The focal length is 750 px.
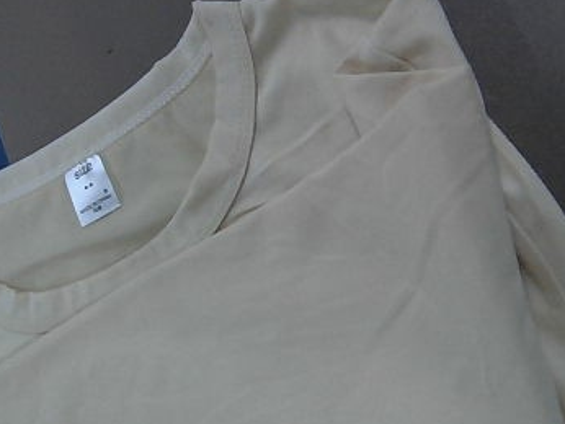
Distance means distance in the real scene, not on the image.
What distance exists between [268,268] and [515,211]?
0.311 feet

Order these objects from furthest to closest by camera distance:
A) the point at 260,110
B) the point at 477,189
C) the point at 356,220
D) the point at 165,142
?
the point at 165,142 > the point at 260,110 > the point at 356,220 > the point at 477,189

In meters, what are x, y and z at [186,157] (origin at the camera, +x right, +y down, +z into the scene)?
(-0.039, -0.022, 0.306)

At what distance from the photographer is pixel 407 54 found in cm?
25.3

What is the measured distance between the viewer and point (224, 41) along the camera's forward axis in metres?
0.293

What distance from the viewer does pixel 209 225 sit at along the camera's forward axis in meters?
0.297

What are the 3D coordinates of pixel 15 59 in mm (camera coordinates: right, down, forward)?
(-122, -70, 347)

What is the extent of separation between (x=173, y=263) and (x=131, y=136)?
0.058 meters

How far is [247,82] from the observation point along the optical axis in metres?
0.291

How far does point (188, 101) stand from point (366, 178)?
0.088m

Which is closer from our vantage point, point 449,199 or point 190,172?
point 449,199

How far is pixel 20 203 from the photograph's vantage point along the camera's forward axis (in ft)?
1.118

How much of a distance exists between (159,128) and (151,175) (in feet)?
0.065

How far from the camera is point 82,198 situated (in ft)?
1.070

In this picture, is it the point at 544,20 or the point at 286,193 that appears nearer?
the point at 544,20

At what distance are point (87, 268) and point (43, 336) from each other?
1.42 inches

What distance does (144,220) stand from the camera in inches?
12.33

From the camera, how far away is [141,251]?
1.026 feet

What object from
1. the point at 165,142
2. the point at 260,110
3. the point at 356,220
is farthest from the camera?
the point at 165,142

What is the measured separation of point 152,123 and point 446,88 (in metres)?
0.130

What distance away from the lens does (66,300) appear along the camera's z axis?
1.073 ft

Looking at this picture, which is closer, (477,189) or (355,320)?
(477,189)

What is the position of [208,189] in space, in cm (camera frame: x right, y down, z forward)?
(-2.9, -0.9, 29.6)
